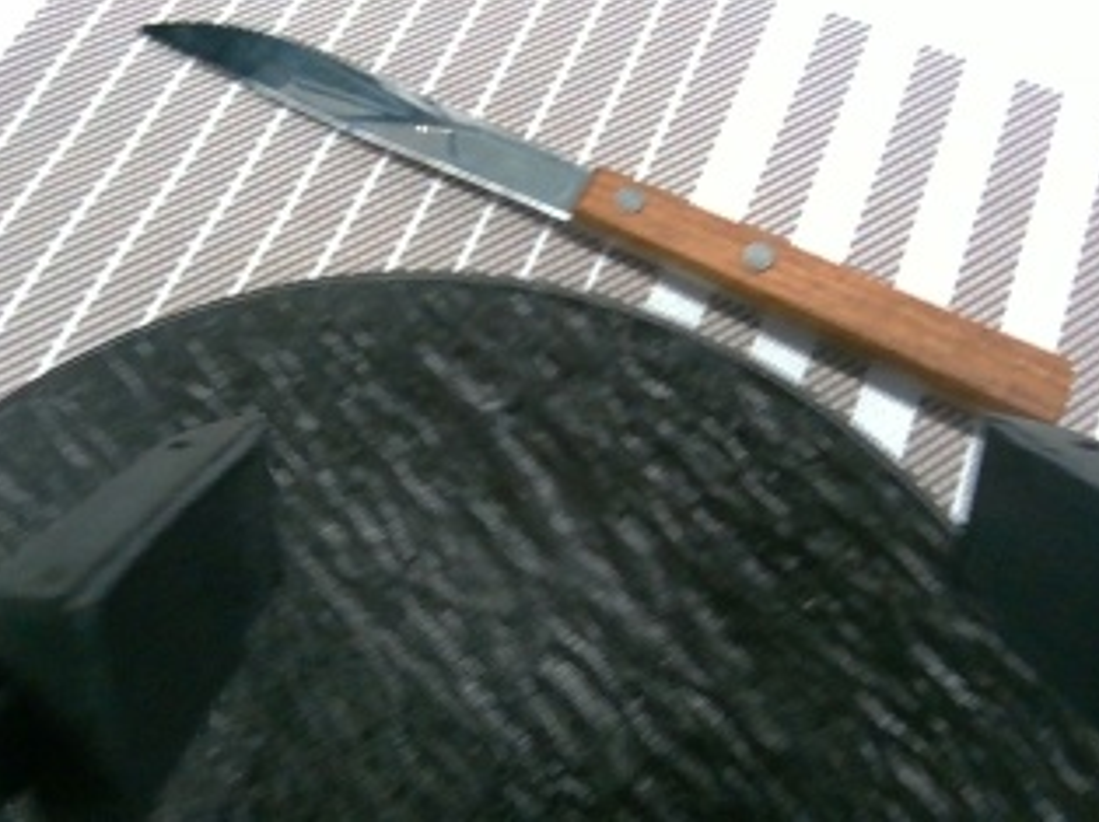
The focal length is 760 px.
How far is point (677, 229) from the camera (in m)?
0.145
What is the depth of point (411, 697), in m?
0.119
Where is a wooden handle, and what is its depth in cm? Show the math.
Pixel: (995, 376)
Opposite edges: (583, 199), (1066, 404)
Size in the image = sqrt((1066 - 583)^2 + (404 - 199)^2) = 525 px
True size ≈ 9.5 cm
Distance from the camera = focal length * true size / size in the image = 760 * 9.5 / 525 = 13.8 cm
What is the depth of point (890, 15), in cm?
17.5
